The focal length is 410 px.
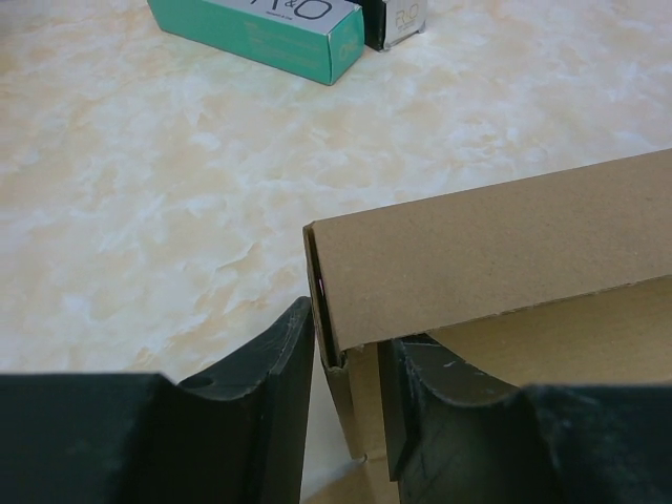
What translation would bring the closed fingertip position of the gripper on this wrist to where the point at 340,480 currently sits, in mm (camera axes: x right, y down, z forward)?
(-1, 76, 21)

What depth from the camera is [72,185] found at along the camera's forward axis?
273mm

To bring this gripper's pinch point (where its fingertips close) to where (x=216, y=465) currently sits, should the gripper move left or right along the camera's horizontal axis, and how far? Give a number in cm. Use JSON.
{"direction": "left", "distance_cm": 1.6}

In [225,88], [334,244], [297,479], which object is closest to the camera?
[297,479]

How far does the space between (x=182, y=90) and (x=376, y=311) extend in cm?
28.9

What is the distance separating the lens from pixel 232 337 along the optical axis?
0.208 m

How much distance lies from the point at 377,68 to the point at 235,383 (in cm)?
30.0

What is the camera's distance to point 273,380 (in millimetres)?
75

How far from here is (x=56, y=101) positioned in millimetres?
323

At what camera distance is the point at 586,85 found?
29.3 centimetres

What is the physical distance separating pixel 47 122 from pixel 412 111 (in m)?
0.275

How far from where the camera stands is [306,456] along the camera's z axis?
0.579 feet

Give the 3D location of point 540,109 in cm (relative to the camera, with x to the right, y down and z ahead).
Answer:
(13.8, -9.9, 28.2)

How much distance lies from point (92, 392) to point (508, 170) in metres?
0.261

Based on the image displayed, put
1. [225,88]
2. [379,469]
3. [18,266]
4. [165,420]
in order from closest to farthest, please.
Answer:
[165,420] < [379,469] < [18,266] < [225,88]

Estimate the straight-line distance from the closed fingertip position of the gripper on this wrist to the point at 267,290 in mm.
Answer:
83

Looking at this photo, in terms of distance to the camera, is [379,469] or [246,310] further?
[246,310]

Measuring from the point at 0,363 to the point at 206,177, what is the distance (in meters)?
0.149

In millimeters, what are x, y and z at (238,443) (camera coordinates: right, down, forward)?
(-13, 25, 53)

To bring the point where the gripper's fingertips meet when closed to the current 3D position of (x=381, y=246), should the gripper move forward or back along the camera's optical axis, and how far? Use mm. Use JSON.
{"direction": "back", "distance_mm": 30}

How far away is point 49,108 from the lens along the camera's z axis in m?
0.318

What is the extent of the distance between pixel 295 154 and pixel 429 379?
0.732 ft

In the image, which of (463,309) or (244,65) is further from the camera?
(244,65)

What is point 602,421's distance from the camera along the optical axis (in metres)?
0.031

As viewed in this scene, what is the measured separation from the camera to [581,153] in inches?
10.17

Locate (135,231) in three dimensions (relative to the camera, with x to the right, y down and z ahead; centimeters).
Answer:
(-12.5, -1.3, 24.8)

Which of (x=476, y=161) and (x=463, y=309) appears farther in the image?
(x=476, y=161)
